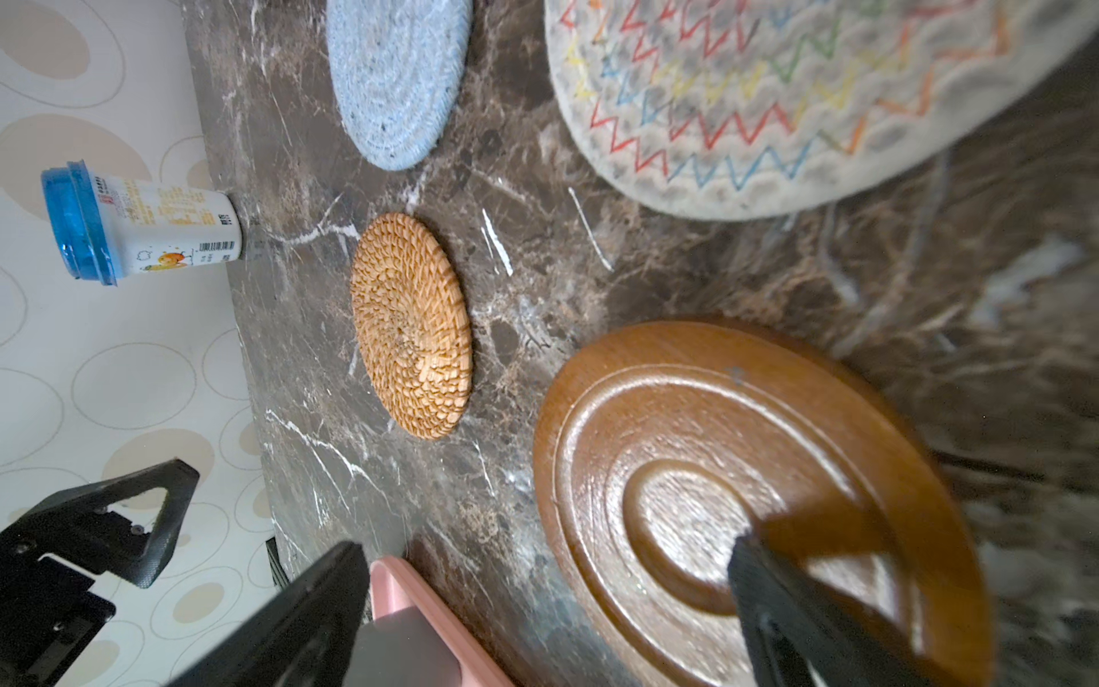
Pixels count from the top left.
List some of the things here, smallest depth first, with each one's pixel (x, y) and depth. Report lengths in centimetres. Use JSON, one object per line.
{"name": "brown wooden coaster", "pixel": [657, 446], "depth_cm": 9.8}
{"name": "light blue woven coaster", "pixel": [397, 66], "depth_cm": 15.3}
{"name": "woven rattan coaster", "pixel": [411, 320], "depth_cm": 18.3}
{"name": "pink tray", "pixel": [395, 586], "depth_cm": 26.3}
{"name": "white cup with blue lid", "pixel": [107, 229], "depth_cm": 30.4}

